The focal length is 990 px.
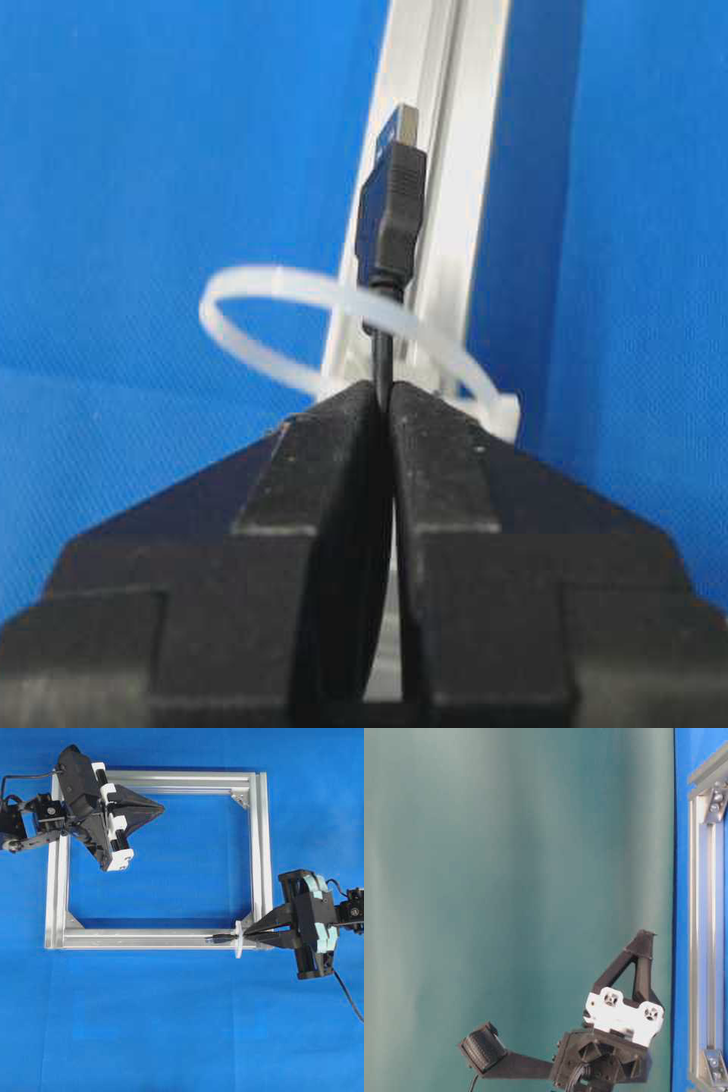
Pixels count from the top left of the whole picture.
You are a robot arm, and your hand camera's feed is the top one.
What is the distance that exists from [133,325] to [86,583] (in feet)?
0.564

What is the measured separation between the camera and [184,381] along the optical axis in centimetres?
23.5

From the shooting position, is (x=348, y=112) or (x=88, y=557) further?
(x=348, y=112)

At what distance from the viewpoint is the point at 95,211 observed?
251mm

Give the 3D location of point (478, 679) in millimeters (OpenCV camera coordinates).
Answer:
(8, 21, 64)

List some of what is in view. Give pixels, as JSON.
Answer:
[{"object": "long thin black wire", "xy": [386, 357]}]

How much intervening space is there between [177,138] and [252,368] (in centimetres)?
6.8

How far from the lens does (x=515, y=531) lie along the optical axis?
3.23 inches

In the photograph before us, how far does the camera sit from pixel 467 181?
0.737 feet

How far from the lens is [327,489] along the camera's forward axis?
0.097 m

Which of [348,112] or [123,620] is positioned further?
[348,112]

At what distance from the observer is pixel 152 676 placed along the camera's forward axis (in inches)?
2.51

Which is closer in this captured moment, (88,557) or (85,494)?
(88,557)

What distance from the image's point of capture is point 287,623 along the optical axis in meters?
0.069

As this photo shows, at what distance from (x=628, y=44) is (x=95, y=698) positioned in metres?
0.256

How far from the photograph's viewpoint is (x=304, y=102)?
0.263 metres

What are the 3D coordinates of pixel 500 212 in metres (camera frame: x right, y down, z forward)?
(0.035, -0.039, 0.255)

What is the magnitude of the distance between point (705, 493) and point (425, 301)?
0.264 ft
